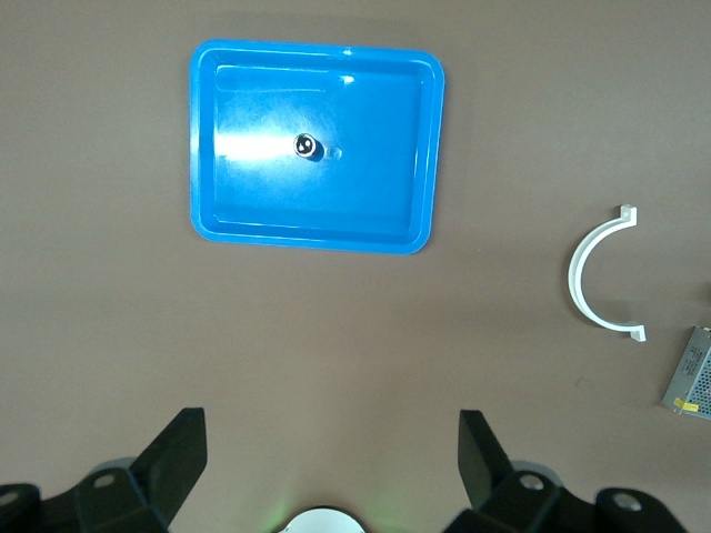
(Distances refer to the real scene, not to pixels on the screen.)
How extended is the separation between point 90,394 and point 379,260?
507 millimetres

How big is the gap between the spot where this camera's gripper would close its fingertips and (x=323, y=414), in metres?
0.54

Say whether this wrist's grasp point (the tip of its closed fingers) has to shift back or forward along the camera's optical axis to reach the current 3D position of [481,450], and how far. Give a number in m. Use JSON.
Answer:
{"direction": "back", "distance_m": 0.042}

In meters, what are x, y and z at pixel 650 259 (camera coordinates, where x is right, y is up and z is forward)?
(0.421, 0.017, 0.617)

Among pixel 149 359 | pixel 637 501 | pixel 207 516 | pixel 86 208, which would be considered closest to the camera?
pixel 637 501

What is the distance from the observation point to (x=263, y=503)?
2.330 feet

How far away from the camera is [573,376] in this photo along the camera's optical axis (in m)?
0.65

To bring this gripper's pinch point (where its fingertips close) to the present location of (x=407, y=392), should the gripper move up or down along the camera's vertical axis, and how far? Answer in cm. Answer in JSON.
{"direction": "down", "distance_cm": 12.5}

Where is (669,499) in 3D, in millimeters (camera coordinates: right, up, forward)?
(500, -368, 690)

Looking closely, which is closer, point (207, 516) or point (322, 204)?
point (322, 204)

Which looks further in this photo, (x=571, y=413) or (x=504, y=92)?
(x=571, y=413)

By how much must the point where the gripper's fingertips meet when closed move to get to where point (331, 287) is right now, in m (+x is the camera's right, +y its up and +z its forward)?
(-0.030, 0.039, 0.472)

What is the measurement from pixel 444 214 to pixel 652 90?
0.32m

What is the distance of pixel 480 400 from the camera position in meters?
0.67

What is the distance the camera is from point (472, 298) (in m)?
0.63

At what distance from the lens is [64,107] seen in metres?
0.60

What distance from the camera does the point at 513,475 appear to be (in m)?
0.11

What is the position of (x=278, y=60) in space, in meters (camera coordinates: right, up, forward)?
(-0.106, 0.278, 0.564)

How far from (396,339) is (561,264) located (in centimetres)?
26.4

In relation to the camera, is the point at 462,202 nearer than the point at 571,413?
Yes

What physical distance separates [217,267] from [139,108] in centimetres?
24.4

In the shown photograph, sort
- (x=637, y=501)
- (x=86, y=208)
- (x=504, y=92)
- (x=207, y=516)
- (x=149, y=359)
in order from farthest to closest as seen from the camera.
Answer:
(x=207, y=516)
(x=149, y=359)
(x=86, y=208)
(x=504, y=92)
(x=637, y=501)

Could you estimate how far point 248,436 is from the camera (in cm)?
68.7

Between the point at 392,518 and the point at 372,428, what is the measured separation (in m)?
0.17

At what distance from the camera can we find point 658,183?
1.956 ft

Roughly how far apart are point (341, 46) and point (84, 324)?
0.56 meters

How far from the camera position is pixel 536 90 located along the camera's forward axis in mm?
577
